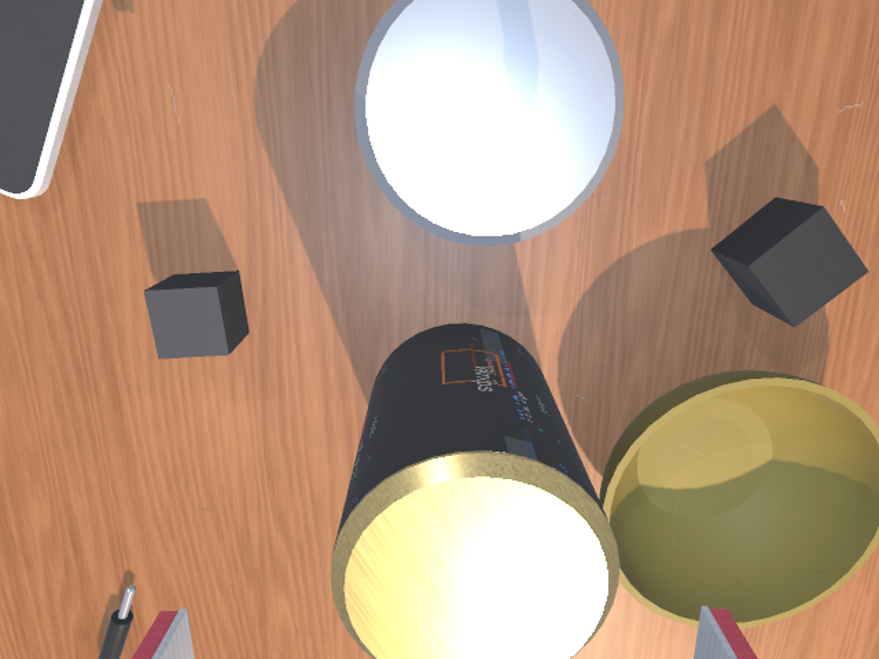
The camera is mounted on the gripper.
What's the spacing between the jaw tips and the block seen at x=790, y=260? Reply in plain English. The distance separating the block seen at x=790, y=260 from the fingertips is 16.9 centimeters.
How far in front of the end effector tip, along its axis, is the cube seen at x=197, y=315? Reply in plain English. Along the gripper's pointing direction, the cube seen at x=197, y=315 lies ahead of the fingertips by 10.5 centimeters.
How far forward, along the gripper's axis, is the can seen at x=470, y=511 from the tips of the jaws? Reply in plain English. The approach depth from the fingertips to the can seen at x=470, y=511 is about 2.2 centimeters.
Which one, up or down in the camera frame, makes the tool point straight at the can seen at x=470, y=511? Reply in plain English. For the jaws to point directly at the can seen at x=470, y=511, the camera frame direction is up.
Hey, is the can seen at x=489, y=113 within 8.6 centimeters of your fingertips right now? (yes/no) No
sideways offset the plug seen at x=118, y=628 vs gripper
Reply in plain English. For the fingers to line up with the plug seen at x=118, y=628, the hand should shift 15.0 centimeters to the left.
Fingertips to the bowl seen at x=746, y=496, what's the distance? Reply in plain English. Distance from the fingertips to the bowl seen at x=746, y=496: 19.4 centimeters.
